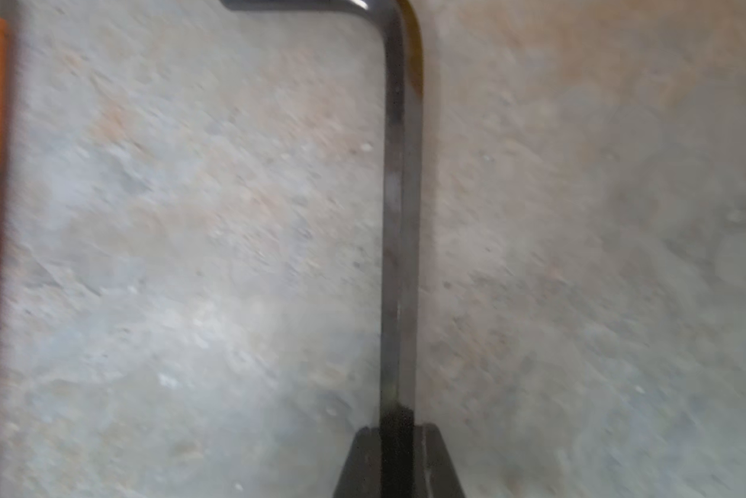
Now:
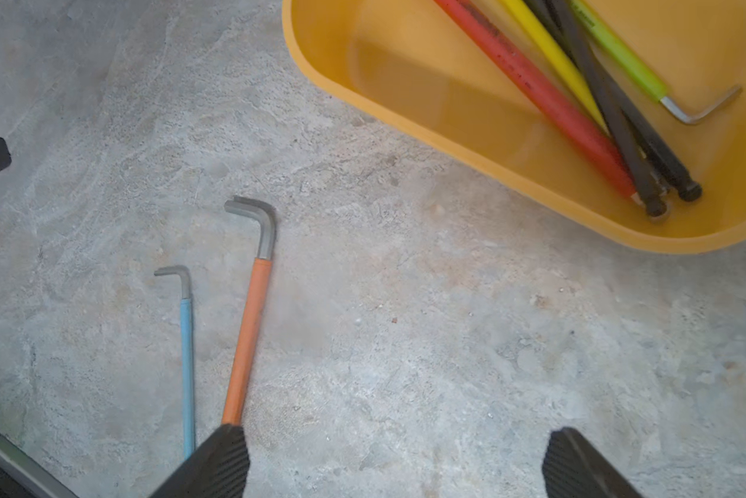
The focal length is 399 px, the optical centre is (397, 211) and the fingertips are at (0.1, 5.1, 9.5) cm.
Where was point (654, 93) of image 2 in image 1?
out of view
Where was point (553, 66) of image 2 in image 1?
out of view
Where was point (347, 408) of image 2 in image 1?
[290, 409]
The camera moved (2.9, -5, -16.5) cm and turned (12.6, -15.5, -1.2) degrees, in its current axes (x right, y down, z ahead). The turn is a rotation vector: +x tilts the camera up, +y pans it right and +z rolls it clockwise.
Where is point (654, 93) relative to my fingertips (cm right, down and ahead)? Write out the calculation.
Same point in image 1: out of view, so can't triangulate
Depth ~ 21.7 cm
Right of the camera ~ 14.0 cm
Down from the camera ~ -6.0 cm
Offset = (right, down, depth) - fingertips = (14.0, -6.0, 21.7) - (0.1, 5.1, 9.5) = (13.9, -11.1, 12.2) cm
Is that point where the fingertips would close? no
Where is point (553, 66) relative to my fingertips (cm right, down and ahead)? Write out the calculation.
Same point in image 1: out of view, so can't triangulate
Depth ~ 23.5 cm
Right of the camera ~ 9.2 cm
Down from the camera ~ -7.9 cm
Offset = (right, down, depth) - fingertips = (9.2, -7.9, 23.5) - (0.1, 5.1, 9.5) = (9.1, -13.0, 14.0) cm
Is that point where the fingertips would close? no
